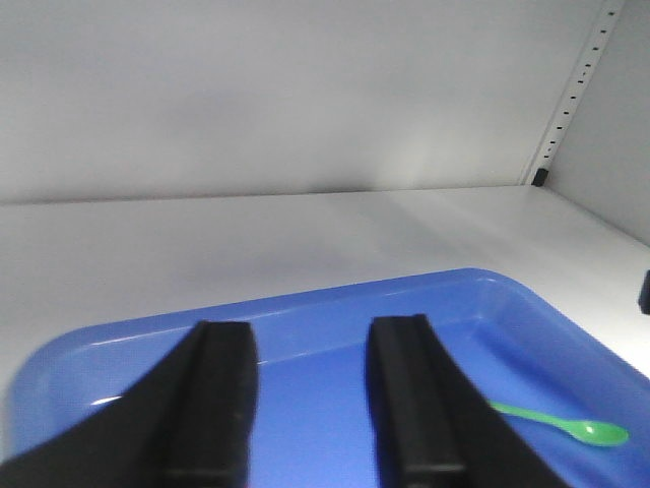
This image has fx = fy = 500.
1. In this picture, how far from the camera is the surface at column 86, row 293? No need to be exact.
I'd estimate 32 centimeters.
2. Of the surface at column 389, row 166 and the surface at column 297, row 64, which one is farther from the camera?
The farther one is the surface at column 389, row 166.
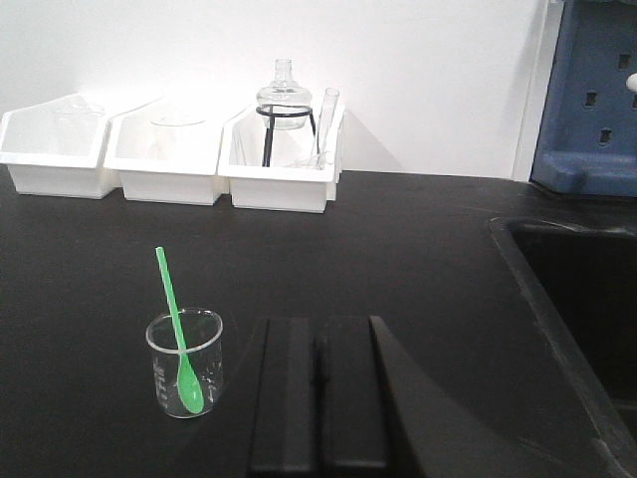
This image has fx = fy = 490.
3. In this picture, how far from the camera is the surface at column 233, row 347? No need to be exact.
I'd estimate 41 centimeters.
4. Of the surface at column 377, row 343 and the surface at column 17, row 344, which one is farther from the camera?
The farther one is the surface at column 17, row 344.
